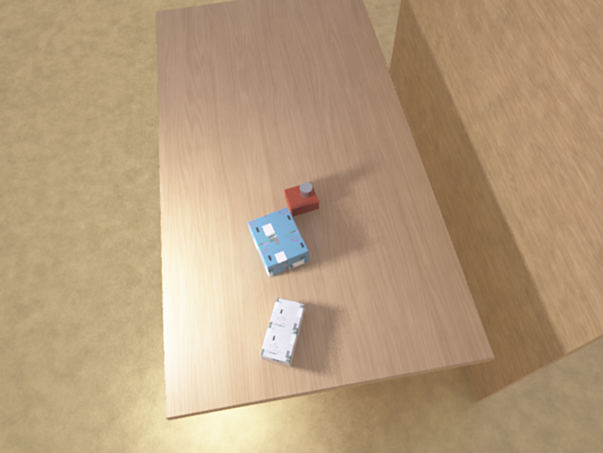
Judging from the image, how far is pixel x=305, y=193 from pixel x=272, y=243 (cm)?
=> 15.5 cm
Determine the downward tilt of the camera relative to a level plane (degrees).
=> 61°
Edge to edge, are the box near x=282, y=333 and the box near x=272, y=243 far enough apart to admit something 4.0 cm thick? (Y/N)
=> Y
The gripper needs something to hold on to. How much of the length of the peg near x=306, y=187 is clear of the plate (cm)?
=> 2.5 cm
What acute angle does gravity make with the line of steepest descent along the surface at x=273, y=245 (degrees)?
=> 90°
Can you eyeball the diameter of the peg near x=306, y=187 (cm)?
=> 3.1 cm
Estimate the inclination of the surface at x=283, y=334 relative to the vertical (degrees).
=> 90°
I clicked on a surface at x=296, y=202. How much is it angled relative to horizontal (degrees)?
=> 1°
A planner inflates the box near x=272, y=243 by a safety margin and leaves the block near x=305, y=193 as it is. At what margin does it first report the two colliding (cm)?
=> 1.0 cm
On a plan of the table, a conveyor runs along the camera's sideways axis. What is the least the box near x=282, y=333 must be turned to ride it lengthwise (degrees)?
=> 76°
